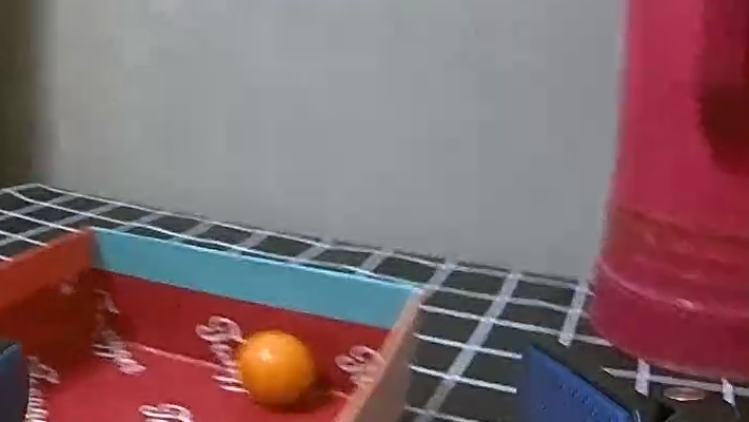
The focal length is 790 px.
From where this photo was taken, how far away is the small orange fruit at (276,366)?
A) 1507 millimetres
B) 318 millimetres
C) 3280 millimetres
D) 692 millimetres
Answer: B) 318 millimetres
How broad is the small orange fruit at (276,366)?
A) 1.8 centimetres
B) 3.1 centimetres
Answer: B) 3.1 centimetres
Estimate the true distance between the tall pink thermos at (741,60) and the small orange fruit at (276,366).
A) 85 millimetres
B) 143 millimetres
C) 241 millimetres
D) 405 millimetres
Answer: C) 241 millimetres
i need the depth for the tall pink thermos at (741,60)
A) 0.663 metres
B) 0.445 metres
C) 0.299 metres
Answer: C) 0.299 metres
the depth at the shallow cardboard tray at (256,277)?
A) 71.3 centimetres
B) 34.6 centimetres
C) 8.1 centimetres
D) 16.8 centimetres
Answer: B) 34.6 centimetres
